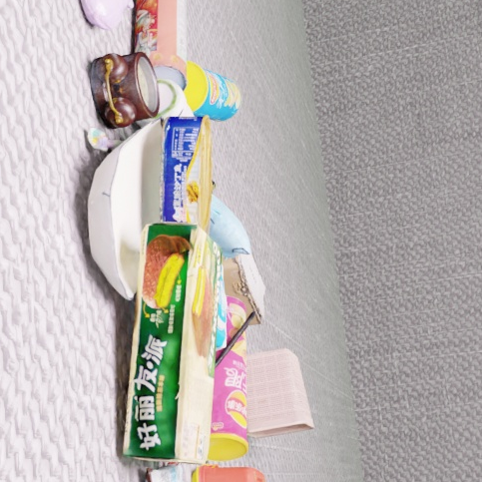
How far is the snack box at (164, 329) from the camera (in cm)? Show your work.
Opposite edges: (181, 224), (164, 463)
Real size across the line of sight ≈ 25.2 cm
Size in pixels = √((181 − 164)² + (463 − 224)²) = 240 px
Focal length ≈ 920 px
Depth = focal length × real size / size in pixels = 920 × 25.2 / 240 = 96.6 cm
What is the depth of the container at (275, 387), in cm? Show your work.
Opposite edges: (280, 348), (279, 433)
Real size across the line of sight ≈ 12.3 cm
Size in pixels = √((280 − 279)² + (433 − 348)²) = 85 px
Depth = focal length × real size / size in pixels = 920 × 12.3 / 85 = 133.1 cm
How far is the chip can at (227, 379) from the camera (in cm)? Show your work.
Opposite edges: (240, 299), (227, 461)
Real size across the line of sight ≈ 21.4 cm
Size in pixels = √((240 − 227)² + (461 − 299)²) = 163 px
Depth = focal length × real size / size in pixels = 920 × 21.4 / 163 = 120.8 cm
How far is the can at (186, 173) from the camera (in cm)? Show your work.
Opposite edges: (189, 117), (186, 223)
Real size across the line of sight ≈ 12.1 cm
Size in pixels = √((189 − 186)² + (223 − 117)²) = 106 px
Depth = focal length × real size / size in pixels = 920 × 12.1 / 106 = 105.0 cm
